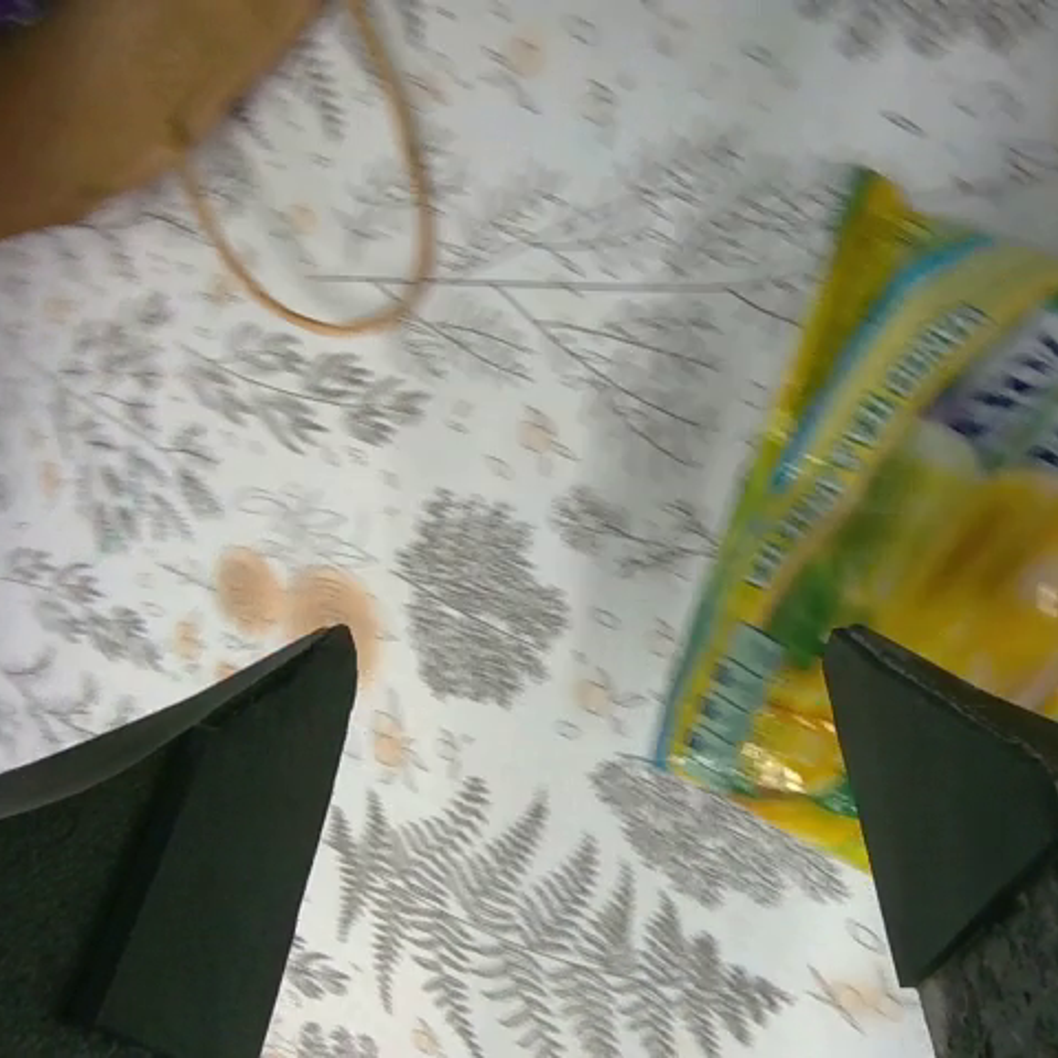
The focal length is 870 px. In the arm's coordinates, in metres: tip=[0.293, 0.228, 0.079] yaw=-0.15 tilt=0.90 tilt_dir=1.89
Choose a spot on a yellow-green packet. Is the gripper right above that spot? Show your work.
Yellow-green packet: pixel (984, 508)
Going straight down, the gripper lands at: (698, 605)
Gap right in the picture ≈ 0.057 m
Gap up in the picture ≈ 0.024 m
Picture right, in the arm's axes = (cos(yaw), sin(yaw)) = (cos(-0.15), sin(-0.15)) = (0.989, -0.149)
Picture up, in the arm's axes = (-sin(yaw), cos(yaw)) = (0.149, 0.989)
Move = gap right · picture right + gap up · picture up = 0.057 · (0.989, -0.149) + 0.024 · (0.149, 0.989) = (0.060, 0.015) m
Target = tip + move = (0.293, 0.228) + (0.060, 0.015) = (0.353, 0.243) m
Length of the move = √(0.060² + 0.015²) = 0.062 m
Lined up (within 0.02 m)? 0.062 ≥ 0.02, so no
